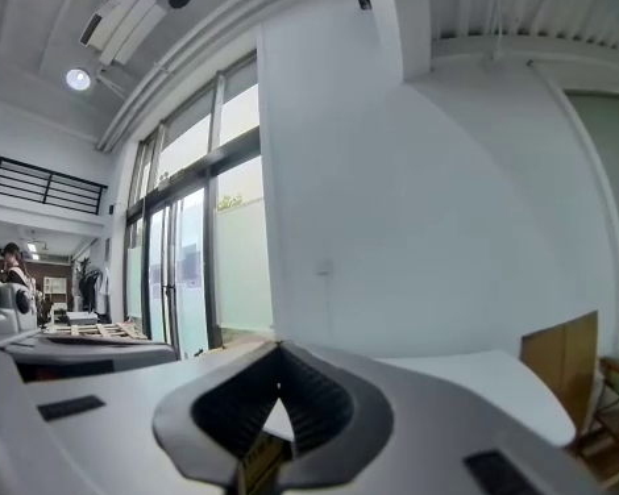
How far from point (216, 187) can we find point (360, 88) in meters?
1.704

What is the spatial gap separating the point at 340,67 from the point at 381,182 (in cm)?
106.2

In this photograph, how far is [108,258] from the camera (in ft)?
8.189

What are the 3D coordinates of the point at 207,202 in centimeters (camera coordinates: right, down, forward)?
(-109.3, -49.0, 193.4)

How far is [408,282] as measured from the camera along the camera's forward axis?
0.999 metres

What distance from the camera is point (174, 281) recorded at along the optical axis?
2.105 meters

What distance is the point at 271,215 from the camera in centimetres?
132.3

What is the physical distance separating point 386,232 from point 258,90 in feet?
5.625

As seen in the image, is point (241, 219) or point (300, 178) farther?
point (241, 219)

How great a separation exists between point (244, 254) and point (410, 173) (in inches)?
57.76

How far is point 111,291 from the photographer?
240.0cm

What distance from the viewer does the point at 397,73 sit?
42.78 inches

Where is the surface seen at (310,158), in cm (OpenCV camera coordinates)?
(1.4, -59.6, 126.9)

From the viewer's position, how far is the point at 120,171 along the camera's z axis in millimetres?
2713

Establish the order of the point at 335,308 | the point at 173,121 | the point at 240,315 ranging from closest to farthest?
the point at 335,308
the point at 240,315
the point at 173,121

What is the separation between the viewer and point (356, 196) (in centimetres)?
114.3

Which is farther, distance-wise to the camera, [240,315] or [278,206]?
[240,315]

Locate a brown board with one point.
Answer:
[559,357]
